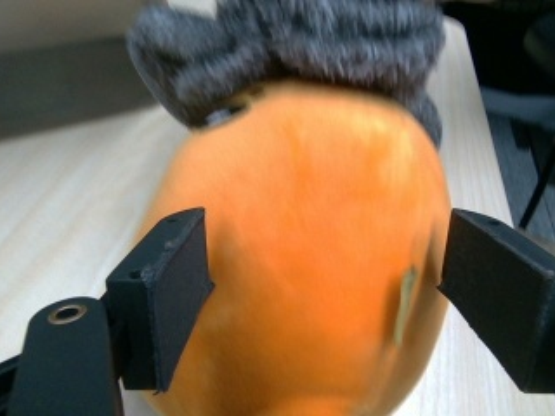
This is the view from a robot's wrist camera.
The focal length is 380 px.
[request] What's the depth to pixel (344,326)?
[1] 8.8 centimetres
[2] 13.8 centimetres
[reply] [1] 8.8 centimetres
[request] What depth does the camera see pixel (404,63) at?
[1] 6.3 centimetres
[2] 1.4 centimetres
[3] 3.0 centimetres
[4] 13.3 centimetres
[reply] [4] 13.3 centimetres
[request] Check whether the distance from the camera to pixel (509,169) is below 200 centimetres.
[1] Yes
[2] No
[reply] [1] Yes
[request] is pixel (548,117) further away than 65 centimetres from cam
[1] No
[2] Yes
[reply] [2] Yes
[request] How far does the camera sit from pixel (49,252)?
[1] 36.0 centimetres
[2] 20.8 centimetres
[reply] [2] 20.8 centimetres
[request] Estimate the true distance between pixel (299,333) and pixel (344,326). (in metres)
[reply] 0.011 metres
